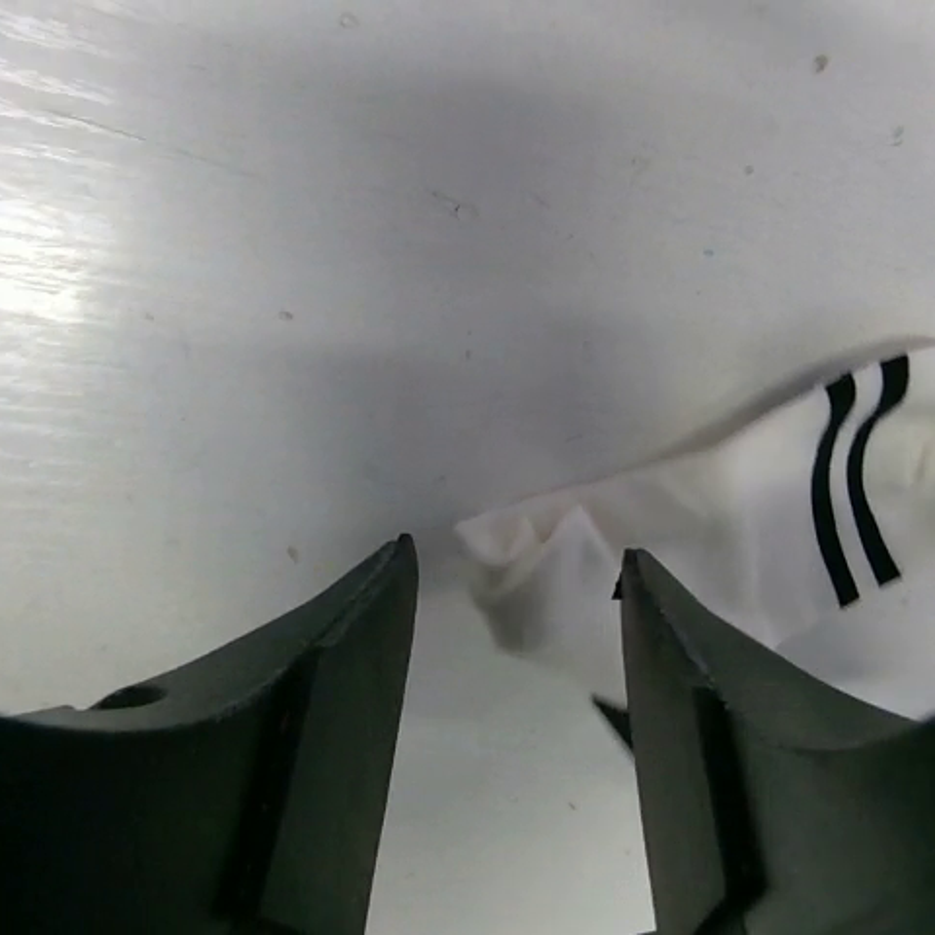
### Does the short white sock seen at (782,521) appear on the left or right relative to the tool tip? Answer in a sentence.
From the hand's current position, the short white sock seen at (782,521) is to the right.

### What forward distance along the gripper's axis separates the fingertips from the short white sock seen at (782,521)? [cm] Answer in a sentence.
In the gripper's forward direction, the gap from the tips to the short white sock seen at (782,521) measures 3.7 centimeters.

